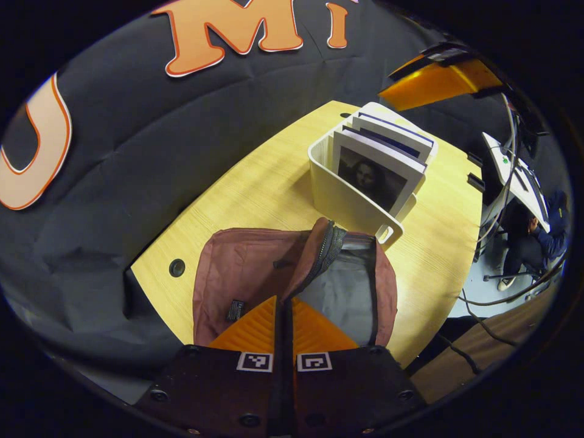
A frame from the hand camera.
[request] Could you tell me how far apart the light wooden table at pixel 265,182 and the maroon fabric schoolbag at pixel 254,274 really are?
Options: 45.9 cm | 28.6 cm
[reply] 28.6 cm
[request] In this picture, how far from the camera is the light wooden table at pixel 265,182?
Options: 51.5 cm | 190.8 cm | 99.1 cm
[reply] 51.5 cm
[request] Check whether the distance from the camera to the point at 252,90 exceeds 75 cm.
Options: Yes | No
[reply] No
[request] What's the depth of the maroon fabric schoolbag at pixel 254,274 in this frame?
Options: 88.7 cm | 34.7 cm | 141.7 cm | 55.5 cm
[reply] 34.7 cm
[request] Measure the point at 291,353 to the point at 252,90, straight line.
Options: 93.2 cm | 52.2 cm | 16.4 cm | 29.2 cm
[reply] 52.2 cm
